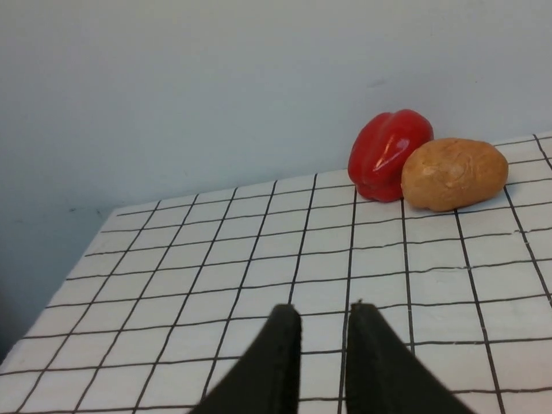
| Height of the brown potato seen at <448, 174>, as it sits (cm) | 5.8 |
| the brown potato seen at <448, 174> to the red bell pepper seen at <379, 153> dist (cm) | 7.4 |
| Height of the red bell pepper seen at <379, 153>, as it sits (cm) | 7.1 |
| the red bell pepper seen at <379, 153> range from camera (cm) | 49.3 |
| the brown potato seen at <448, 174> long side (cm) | 9.3 |
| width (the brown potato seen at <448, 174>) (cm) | 6.2 |
